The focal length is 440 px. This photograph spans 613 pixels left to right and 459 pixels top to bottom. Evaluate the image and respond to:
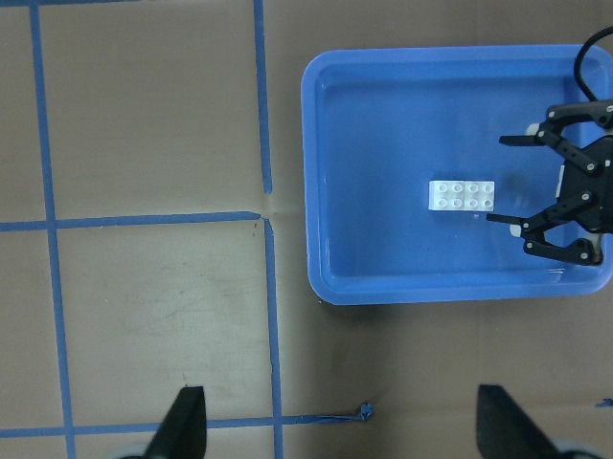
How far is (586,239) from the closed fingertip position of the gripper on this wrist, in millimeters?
314

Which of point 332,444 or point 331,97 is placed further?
point 332,444

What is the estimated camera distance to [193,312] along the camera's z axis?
50.3cm

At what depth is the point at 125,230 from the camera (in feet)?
1.623

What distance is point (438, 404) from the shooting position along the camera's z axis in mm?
517

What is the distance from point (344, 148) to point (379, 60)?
0.318 ft

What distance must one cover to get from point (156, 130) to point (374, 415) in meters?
0.408

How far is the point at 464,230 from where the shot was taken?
0.501m

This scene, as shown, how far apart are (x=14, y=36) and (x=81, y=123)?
0.380ft

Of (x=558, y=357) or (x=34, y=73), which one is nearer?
(x=34, y=73)

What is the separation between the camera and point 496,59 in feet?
1.497

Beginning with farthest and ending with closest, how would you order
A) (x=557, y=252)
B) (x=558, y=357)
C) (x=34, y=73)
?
(x=558, y=357) → (x=34, y=73) → (x=557, y=252)

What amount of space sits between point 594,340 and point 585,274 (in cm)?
8.8

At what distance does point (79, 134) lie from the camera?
0.486 metres

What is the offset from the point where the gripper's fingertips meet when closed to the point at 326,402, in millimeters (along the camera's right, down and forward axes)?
(7, 141, 354)

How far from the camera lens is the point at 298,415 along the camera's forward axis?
1.689 feet

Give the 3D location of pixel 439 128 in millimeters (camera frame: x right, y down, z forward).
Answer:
(144, -114, 491)

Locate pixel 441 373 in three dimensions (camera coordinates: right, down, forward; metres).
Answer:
(0.153, 0.165, 0.514)

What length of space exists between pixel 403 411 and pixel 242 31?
466mm

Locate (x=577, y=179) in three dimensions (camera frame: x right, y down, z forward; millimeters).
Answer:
(229, -45, 378)

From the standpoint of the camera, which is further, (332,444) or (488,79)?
(332,444)

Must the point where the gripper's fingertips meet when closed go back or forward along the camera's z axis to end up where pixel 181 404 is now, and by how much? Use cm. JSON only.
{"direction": "back", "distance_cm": 3.0}

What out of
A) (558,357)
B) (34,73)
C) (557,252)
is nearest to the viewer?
(557,252)

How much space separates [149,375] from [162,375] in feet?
0.046

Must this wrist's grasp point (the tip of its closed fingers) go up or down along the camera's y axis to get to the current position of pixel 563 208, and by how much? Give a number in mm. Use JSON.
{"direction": "up", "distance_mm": 77}

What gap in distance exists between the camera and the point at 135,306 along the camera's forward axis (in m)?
0.502

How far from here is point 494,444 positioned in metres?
0.131
